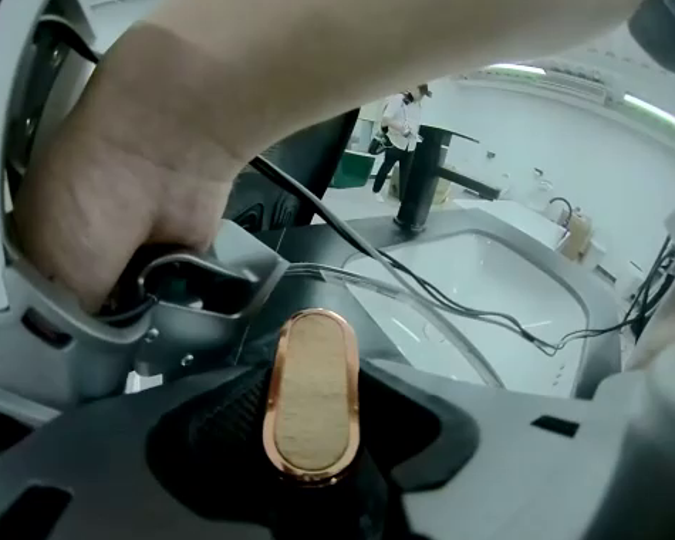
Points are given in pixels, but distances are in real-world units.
Estimate the distance that separates pixel x=360, y=233 and pixel x=475, y=152. Answer: 191.5 inches
What's the depth to pixel x=257, y=328? Answer: 6.7 inches
Pixel x=479, y=287 to pixel x=257, y=328, how far? Answer: 12.1 inches
